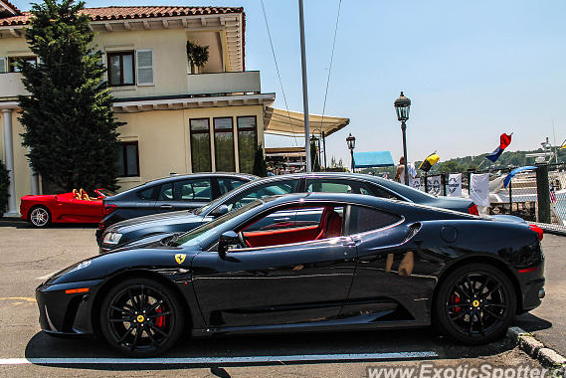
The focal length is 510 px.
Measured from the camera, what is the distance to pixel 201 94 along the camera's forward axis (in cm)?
1895

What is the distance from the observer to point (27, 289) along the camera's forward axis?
6.92 m

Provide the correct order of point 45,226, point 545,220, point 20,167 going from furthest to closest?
point 20,167 → point 45,226 → point 545,220

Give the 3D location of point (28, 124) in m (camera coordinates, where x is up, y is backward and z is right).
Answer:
(2.13, -17.10, -8.46)

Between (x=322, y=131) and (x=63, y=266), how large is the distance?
18190 millimetres

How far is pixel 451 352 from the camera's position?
4220 mm

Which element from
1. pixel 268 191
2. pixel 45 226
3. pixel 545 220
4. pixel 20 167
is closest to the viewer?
pixel 268 191

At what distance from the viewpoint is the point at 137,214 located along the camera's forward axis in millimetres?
8716

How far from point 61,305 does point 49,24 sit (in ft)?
52.7

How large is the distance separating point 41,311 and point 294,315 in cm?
215

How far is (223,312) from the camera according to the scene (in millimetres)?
4200

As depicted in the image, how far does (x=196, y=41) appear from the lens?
21741mm

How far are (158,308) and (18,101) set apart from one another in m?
16.6

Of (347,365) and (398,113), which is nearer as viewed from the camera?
(347,365)

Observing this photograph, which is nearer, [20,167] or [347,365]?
[347,365]

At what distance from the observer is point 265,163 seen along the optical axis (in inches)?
733

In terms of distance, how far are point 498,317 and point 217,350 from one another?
2427 mm

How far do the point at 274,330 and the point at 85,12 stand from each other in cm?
2114

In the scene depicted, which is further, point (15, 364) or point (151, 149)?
point (151, 149)

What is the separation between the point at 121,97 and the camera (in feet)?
63.4

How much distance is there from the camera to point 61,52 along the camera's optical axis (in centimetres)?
1682

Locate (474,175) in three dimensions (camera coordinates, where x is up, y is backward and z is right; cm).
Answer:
(37, -1419, 534)

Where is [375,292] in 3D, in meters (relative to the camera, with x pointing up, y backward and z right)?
(-0.86, -4.24, 0.77)
